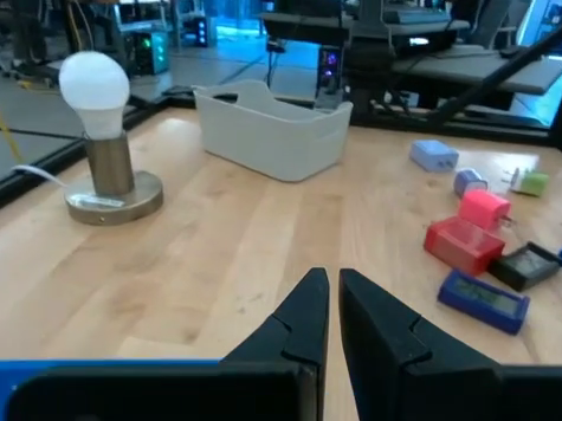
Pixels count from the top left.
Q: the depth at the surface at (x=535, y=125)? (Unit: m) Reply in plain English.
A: The range from the camera to the surface at (x=535, y=125) is 0.722 m.
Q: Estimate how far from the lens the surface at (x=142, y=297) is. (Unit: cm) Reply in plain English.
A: Measured from the camera, the surface at (x=142, y=297) is 31.0 cm away.
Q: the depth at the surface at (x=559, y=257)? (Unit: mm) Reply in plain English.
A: Along the camera's viewing axis, the surface at (x=559, y=257) is 353 mm out.
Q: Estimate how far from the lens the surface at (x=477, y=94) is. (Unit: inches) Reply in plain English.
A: In this image, the depth of the surface at (x=477, y=94) is roughly 27.0 in.
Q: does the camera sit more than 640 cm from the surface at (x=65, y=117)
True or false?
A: False.
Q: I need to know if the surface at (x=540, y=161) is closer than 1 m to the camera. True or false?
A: True.
